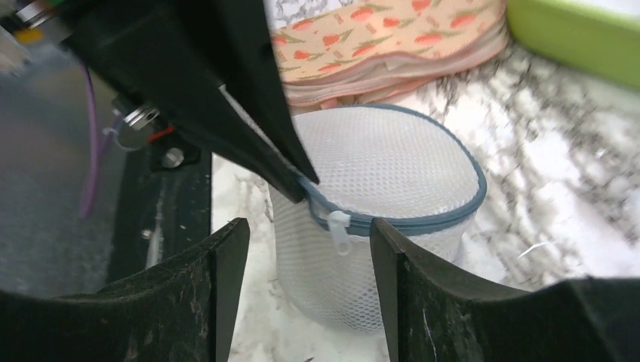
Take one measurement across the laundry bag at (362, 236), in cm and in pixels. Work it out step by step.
Physical span ≈ 18.3 cm
Edges: (333, 327), (405, 108)
Span in the image = √((405 - 333)² + (327 - 108)²) = 231 px
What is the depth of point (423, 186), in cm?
20.0
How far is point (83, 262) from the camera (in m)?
0.38
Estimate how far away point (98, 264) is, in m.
0.37
